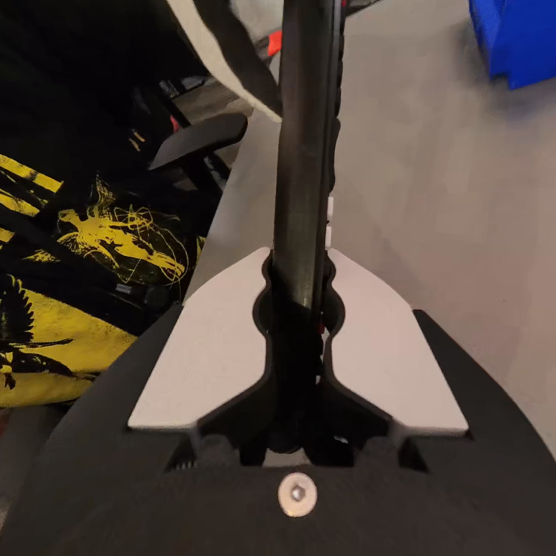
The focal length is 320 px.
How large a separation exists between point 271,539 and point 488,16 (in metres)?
0.44

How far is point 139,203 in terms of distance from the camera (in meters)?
0.42

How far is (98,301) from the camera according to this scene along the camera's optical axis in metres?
0.36

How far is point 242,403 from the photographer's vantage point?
0.225ft

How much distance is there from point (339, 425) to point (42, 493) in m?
0.06

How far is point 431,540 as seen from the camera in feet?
0.14

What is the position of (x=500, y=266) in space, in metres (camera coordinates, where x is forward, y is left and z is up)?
(0.227, -0.167, 0.009)

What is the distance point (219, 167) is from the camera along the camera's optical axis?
89.1cm

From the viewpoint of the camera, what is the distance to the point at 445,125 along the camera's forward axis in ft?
1.06

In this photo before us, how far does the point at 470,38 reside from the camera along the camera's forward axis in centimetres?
37.4

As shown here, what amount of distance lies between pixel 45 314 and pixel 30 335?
0.88 inches

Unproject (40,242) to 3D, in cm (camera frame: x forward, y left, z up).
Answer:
(32.5, 22.9, 3.6)

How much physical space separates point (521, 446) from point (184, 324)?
0.263ft

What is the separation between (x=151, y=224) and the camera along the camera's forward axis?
1.366 ft

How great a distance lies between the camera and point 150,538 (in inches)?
1.83

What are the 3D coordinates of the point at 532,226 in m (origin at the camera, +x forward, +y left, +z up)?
(0.228, -0.194, 0.039)
